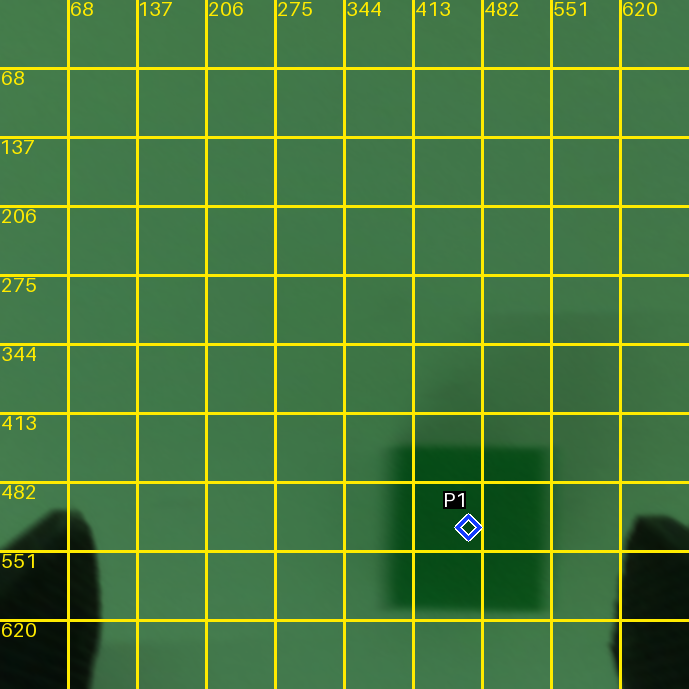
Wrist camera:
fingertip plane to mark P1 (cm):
13.4
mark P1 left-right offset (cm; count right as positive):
4.2
